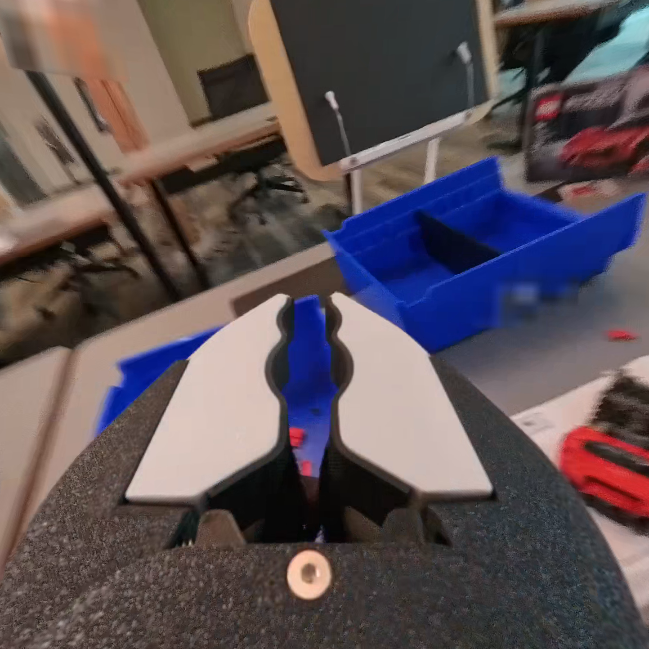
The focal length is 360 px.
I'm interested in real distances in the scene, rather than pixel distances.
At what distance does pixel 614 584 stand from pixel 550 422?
0.319 meters

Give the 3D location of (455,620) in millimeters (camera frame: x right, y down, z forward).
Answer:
(16, 37, 46)

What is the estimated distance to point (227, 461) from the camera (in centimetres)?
6.9

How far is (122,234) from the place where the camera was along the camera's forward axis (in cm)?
341.8

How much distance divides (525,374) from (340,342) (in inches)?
13.29

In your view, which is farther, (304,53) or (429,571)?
(304,53)

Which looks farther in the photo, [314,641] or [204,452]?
[204,452]

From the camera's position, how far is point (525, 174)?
0.686 metres

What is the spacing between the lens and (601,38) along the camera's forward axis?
220.7 cm

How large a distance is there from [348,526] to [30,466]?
0.390 metres

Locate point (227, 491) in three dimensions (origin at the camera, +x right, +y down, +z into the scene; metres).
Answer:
(-0.018, 0.030, 0.064)

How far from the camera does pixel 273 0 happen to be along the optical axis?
43.9 centimetres

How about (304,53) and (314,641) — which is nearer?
(314,641)

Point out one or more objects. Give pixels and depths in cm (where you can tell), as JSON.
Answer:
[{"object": "blue bin", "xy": [140, 377]}, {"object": "lego box", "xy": [636, 125], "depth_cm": 57.2}]

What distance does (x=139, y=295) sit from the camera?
2.276 metres

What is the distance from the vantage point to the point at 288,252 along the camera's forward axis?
2249mm

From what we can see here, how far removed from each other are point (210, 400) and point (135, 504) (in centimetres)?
2.5

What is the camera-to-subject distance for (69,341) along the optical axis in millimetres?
2053
